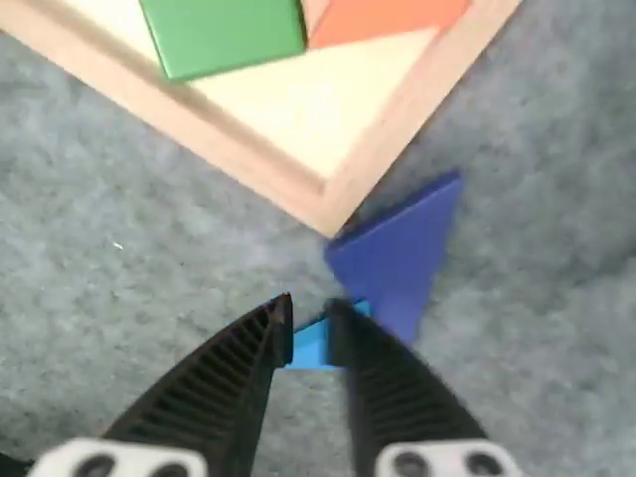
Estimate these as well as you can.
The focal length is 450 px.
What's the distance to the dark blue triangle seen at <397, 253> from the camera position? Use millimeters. It's roughly 133 mm from the lens.
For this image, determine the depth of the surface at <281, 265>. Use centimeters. It's roughly 14.6 cm from the lens.
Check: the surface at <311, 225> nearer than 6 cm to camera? No.
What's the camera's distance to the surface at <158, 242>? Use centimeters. I'd estimate 14.3 cm.
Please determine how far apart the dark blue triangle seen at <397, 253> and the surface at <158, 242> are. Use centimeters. It comes to 7.5 cm.
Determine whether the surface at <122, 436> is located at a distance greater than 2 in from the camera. Yes.
